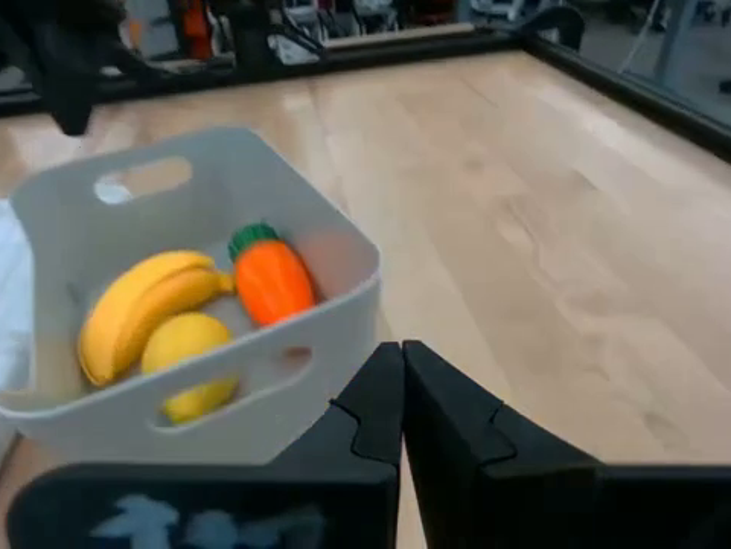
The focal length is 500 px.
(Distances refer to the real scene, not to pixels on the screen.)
Tell me how far it is between the point at (29,165) and the point at (590,185).
Looks like 52.4 centimeters.
Tell me how far it is between the point at (686,145) and the point at (309,142).
Looks like 34.5 centimeters.
Tell me how far it is between the point at (631,25) and the point at (701,369).
Looks like 403.8 centimeters.
between the point at (701,369) and the point at (29,165) which is further from camera
That would be the point at (29,165).
Which one is more in the foreground, the point at (590,185) or the point at (660,356)?
I'd say the point at (660,356).
